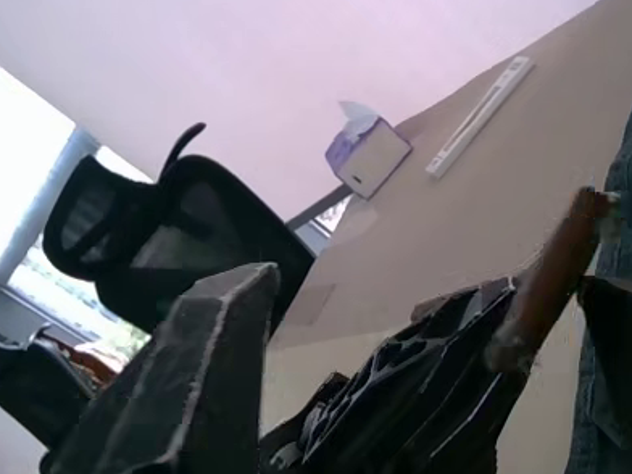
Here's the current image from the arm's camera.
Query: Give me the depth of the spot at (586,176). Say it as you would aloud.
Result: forty-four centimetres
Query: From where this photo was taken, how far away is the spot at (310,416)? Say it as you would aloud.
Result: eighteen centimetres
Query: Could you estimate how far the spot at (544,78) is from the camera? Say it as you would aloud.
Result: sixty-three centimetres
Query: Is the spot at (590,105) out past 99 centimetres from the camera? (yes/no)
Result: no
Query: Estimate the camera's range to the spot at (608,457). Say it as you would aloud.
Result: twenty-seven centimetres
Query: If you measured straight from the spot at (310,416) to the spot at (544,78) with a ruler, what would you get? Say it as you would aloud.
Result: fifty-five centimetres
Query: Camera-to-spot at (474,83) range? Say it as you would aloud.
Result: seventy-nine centimetres
